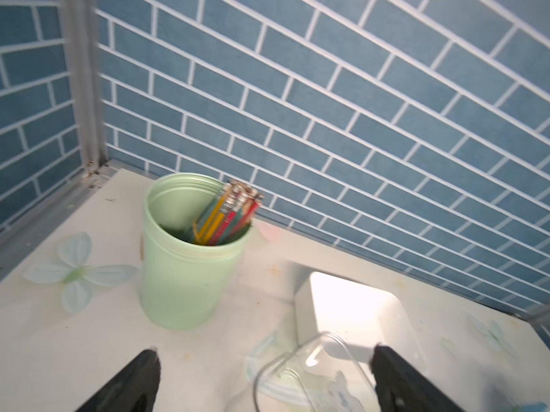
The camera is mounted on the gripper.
Prompt: how far away is the spot at (11, 132) from the camera in this shot
Answer in cm.
Response: Looks like 30.5 centimetres.

Prompt: I want to know how far the spot at (219, 258) is from the camera. Answer in cm.
Response: 21.7 centimetres, roughly.

Prompt: Estimate the distance from the camera to the spot at (459, 99). Answer in cm.
Response: Depth: 38.9 centimetres.

Prompt: Which is nearer in depth, the spot at (189, 32) or the spot at (9, 297)?
Response: It looks like the spot at (9, 297) is nearer.

Prompt: depth of the spot at (89, 296)
Answer in cm.
Response: Somewhere near 27.7 centimetres.

Prompt: How far from the camera would you say the spot at (63, 257) is? Answer in cm.
Response: Roughly 29.8 centimetres.

Prompt: Roughly how far is the spot at (11, 132) from the spot at (63, 257) in the actual scene? Answer in cm.
Response: My estimate is 17.5 centimetres.

